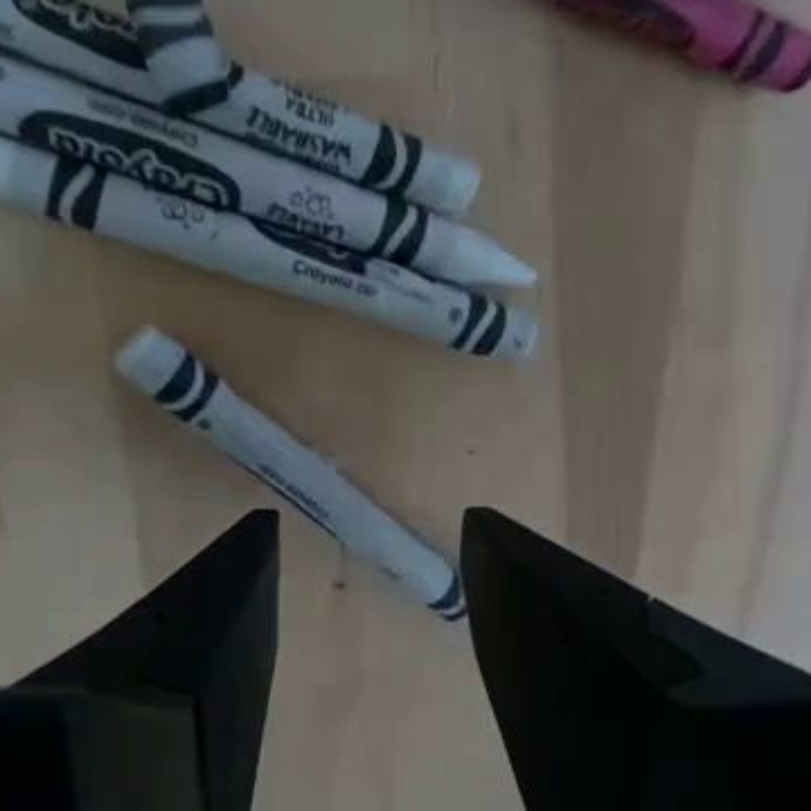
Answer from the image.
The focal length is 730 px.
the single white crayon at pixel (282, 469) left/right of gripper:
Left.
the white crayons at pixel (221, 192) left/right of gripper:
Left.
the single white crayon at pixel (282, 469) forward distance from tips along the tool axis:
1 centimetre.
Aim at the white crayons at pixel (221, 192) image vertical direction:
Up.
